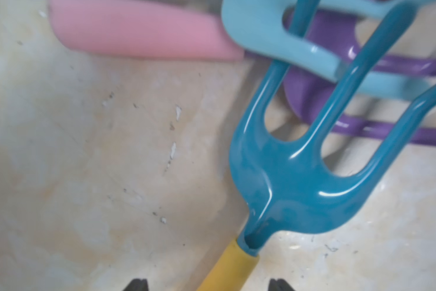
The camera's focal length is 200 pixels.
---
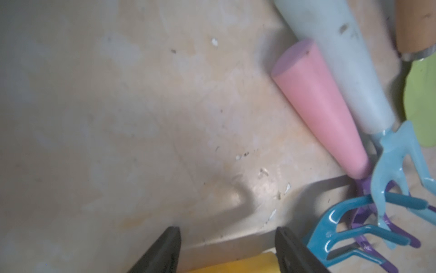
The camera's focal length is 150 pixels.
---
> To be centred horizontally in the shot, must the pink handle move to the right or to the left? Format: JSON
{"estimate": "left"}
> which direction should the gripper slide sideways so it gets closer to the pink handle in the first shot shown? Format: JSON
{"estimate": "left"}
